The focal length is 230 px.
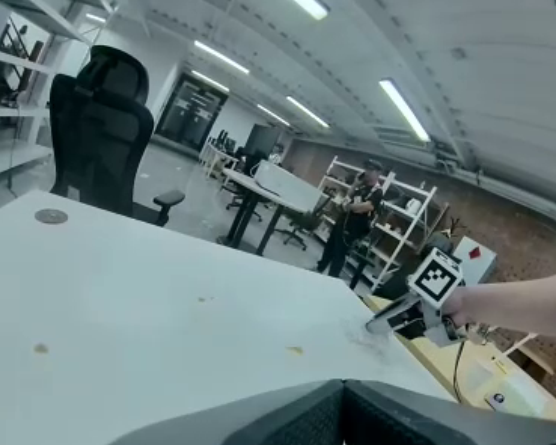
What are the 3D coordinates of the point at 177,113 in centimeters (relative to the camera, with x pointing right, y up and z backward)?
(-277.9, 294.7, -614.0)

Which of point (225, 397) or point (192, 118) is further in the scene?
point (192, 118)

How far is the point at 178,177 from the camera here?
475.1 cm

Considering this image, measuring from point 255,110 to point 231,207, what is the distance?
10.666 feet

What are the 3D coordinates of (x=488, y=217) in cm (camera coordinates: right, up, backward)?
(334.6, 24.1, -273.3)

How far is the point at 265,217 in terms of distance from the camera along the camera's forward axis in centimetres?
465.9

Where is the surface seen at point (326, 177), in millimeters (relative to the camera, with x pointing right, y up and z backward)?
(1112, 1102, -5420)

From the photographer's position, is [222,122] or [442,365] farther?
[222,122]

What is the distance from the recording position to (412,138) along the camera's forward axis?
12.508ft

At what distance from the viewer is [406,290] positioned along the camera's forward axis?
1.42m

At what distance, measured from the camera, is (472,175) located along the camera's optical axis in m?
2.93

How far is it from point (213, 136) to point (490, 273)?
6820 millimetres

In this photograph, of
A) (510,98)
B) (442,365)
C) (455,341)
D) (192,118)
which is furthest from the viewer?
(192,118)

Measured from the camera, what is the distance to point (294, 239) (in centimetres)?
415.2

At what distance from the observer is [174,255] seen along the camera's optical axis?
1.313ft

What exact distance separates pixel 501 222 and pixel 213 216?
448.1 cm

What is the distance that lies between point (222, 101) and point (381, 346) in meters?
6.89

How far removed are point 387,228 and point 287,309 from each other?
3.81 m

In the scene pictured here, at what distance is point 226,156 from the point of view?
597.4cm

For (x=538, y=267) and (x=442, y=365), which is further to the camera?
(x=538, y=267)

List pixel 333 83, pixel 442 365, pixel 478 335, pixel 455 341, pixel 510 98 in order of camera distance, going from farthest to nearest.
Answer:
pixel 333 83 > pixel 510 98 > pixel 478 335 > pixel 442 365 > pixel 455 341

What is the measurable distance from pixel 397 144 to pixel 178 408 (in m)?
4.95

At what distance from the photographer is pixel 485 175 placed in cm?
294.2
